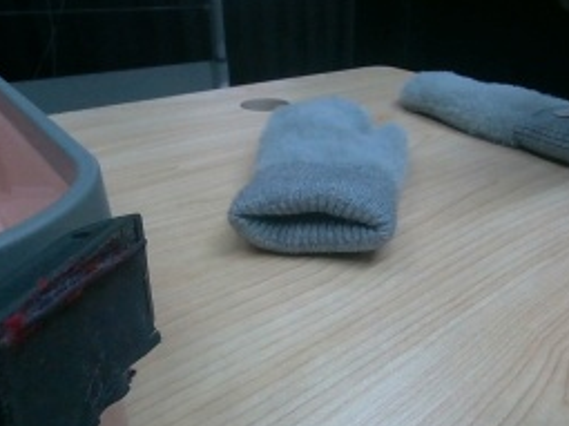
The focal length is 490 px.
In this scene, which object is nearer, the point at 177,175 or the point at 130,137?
the point at 177,175

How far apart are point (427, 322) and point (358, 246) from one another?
0.169ft

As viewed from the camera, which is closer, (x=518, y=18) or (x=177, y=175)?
(x=177, y=175)

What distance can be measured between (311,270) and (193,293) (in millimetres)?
56

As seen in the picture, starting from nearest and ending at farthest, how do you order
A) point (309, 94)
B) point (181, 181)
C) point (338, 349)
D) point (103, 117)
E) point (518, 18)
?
point (338, 349), point (181, 181), point (103, 117), point (309, 94), point (518, 18)

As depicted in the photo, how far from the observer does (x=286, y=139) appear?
0.320m

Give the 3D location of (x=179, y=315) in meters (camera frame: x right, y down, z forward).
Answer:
(-0.044, 0.043, 0.211)

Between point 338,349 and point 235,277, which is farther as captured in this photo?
point 235,277

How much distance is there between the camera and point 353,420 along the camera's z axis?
0.157 meters

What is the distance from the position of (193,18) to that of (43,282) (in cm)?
135.9

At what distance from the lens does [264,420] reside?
6.30 inches

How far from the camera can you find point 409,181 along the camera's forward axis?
327mm

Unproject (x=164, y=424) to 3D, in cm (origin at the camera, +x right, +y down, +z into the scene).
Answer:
(-3.8, 6.9, 16.1)

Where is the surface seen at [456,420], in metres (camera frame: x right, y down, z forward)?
(0.057, 0.069, 0.154)

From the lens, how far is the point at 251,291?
0.734ft

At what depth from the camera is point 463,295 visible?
21.3cm

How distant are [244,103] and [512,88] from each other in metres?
0.265

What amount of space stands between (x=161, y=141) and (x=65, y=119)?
0.125 m

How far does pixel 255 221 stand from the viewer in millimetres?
247

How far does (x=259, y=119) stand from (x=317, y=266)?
0.827ft

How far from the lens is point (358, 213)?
0.750 ft

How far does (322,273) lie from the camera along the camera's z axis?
9.25 inches

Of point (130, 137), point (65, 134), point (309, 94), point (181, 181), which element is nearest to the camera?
point (65, 134)
